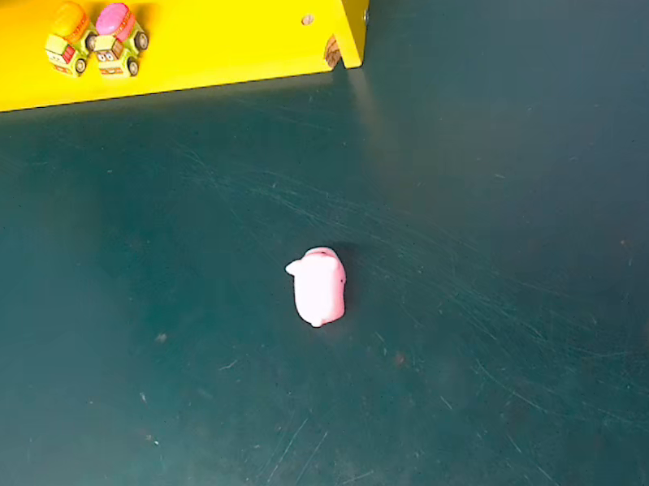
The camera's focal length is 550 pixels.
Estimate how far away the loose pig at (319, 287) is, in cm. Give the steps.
Physical span ~ 4.3 cm
Edge pixels: (310, 250), (329, 323)
Apparent span = sqrt((329 - 310)**2 + (323 - 250)**2) = 75 px
Distance = focal length * physical span / apparent span = 550 * 4.3 / 75 = 31.5 cm
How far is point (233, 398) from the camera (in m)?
0.350
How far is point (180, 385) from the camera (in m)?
0.365
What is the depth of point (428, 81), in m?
0.368
